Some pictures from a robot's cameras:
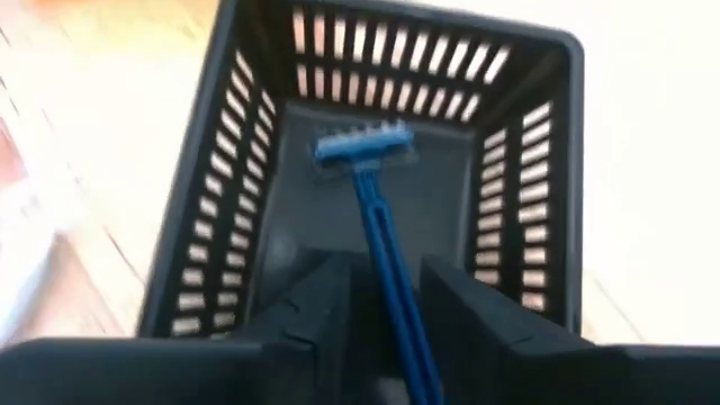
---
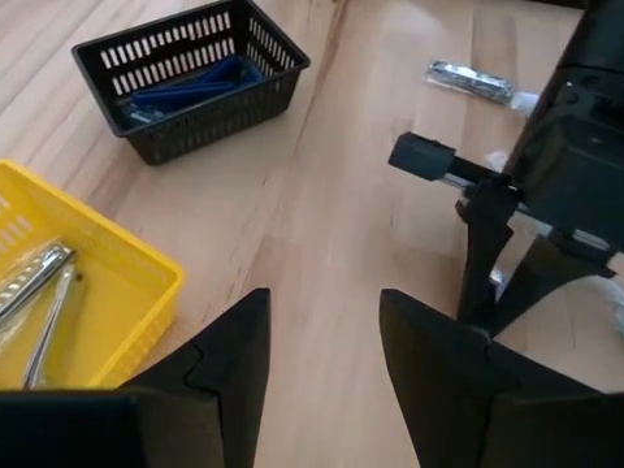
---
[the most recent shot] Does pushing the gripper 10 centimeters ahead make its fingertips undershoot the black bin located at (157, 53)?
yes
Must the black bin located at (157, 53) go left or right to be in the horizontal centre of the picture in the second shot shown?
right
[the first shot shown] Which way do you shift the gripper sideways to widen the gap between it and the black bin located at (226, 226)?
right
